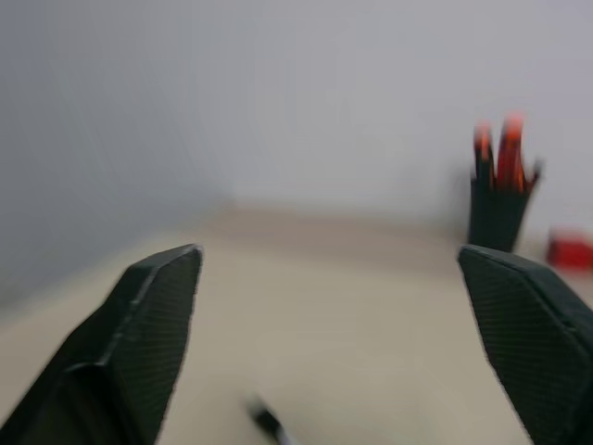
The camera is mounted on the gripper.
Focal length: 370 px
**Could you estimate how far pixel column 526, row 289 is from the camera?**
7.0 cm

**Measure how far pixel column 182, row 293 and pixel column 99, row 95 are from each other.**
85.7 cm

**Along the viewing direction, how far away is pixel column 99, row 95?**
78.5 cm

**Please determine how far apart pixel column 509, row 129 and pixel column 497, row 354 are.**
44.1 cm

